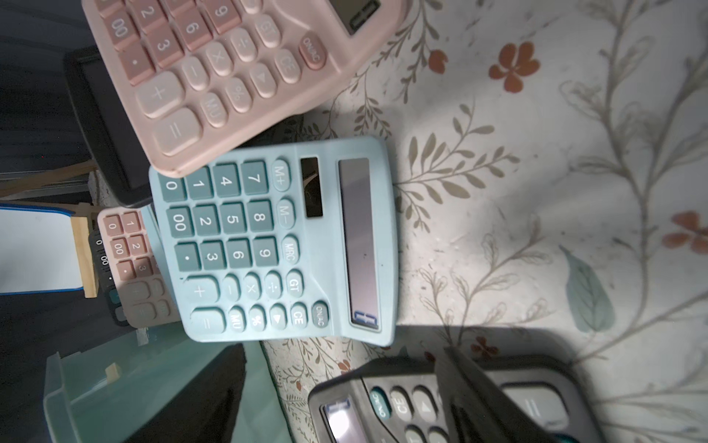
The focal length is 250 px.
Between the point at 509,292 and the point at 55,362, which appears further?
the point at 55,362

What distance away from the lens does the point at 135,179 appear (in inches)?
6.34

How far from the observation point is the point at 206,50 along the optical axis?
0.127 meters

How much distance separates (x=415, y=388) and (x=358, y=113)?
0.149 metres

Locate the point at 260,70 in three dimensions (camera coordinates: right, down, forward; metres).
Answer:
(-0.041, -0.068, 0.124)

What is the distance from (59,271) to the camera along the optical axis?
0.377 metres

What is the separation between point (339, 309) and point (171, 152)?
12.5cm

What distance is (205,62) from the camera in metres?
0.128

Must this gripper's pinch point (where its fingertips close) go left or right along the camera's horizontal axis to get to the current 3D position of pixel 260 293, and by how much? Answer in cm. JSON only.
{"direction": "left", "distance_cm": 5.4}

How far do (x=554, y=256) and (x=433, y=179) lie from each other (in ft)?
0.203

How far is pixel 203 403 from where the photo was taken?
2.71 inches

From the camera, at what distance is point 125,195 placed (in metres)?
0.158

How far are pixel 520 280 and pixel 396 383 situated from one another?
0.085m

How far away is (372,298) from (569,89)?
13.0 cm

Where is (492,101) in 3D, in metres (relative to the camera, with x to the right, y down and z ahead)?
(0.067, -0.048, 0.111)

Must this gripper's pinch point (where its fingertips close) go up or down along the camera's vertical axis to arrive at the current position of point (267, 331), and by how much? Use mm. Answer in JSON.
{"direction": "down", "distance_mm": 22}

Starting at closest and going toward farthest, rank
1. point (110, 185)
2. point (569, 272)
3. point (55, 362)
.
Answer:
point (569, 272), point (110, 185), point (55, 362)

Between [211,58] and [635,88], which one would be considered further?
[211,58]

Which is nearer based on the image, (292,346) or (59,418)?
(59,418)

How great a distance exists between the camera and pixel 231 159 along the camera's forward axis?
0.480 feet

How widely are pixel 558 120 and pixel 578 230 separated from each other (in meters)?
0.043

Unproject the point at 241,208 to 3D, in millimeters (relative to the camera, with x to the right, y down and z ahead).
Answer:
(-61, -5, 150)

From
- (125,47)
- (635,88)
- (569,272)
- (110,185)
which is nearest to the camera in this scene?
(635,88)

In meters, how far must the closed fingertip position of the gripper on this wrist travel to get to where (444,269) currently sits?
0.076

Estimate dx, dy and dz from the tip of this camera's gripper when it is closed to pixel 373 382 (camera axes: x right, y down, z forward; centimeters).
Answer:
(1.8, 4.3, 5.6)

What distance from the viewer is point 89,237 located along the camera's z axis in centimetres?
32.6

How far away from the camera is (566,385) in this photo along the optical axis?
0.103 m
